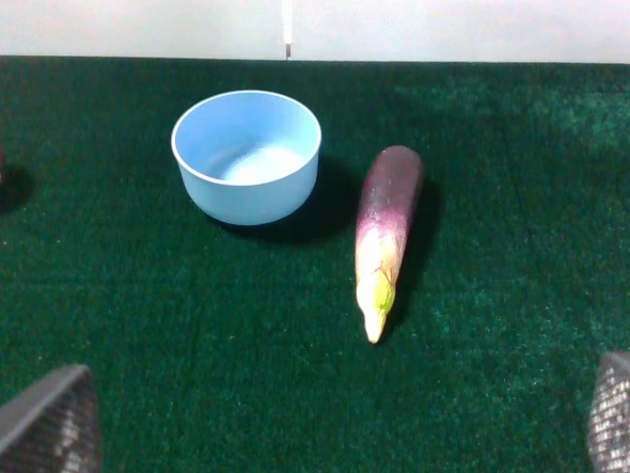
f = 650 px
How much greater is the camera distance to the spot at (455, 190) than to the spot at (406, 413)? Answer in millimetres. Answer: around 136 millimetres
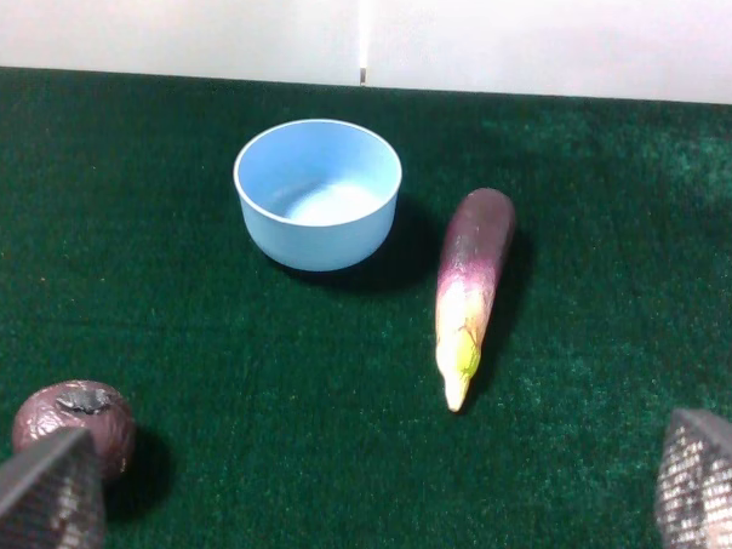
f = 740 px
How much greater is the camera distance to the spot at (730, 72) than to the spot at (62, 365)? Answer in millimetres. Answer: around 223 millimetres
